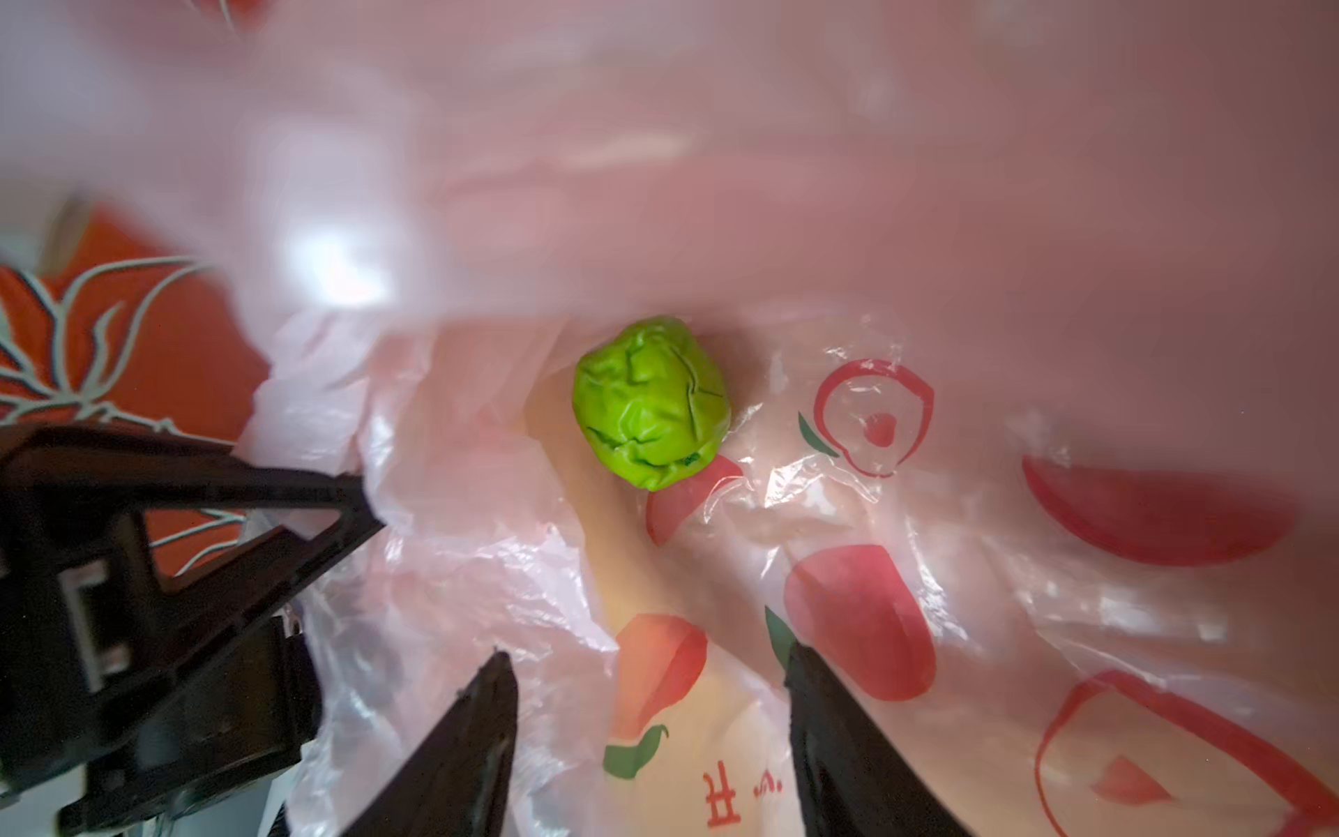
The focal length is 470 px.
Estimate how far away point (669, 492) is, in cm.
23.2
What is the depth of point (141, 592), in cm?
11.6
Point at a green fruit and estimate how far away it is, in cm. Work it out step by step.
Position in the image: (648, 390)
Edge pixels: (611, 342), (697, 472)
Apparent size = sqrt((697 - 611)^2 + (472 - 342)^2) = 156 px
Physical size ≈ 6.2 cm
Distance from the camera = focal length * physical size / apparent size = 470 * 6.2 / 156 = 18.7 cm
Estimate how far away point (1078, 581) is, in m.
0.16
